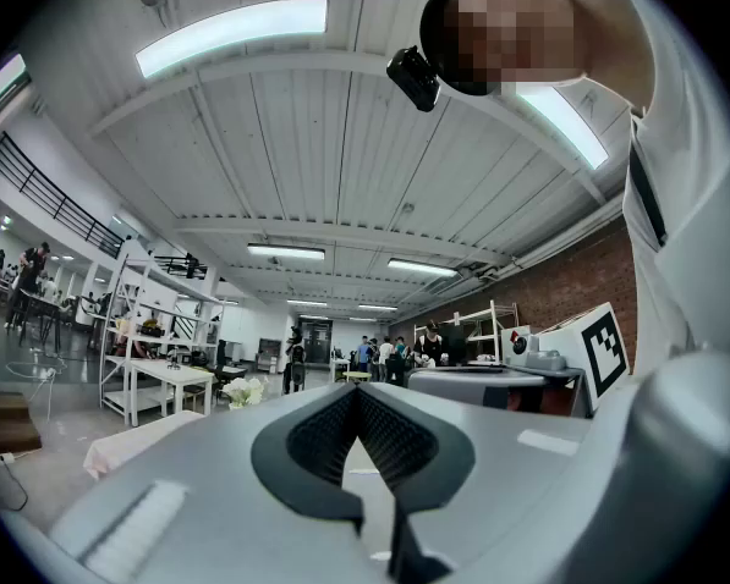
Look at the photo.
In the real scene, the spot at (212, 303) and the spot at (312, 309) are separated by 282 cm, point to point.
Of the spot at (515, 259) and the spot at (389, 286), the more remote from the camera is the spot at (389, 286).
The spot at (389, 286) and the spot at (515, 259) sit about 292 cm from each other.
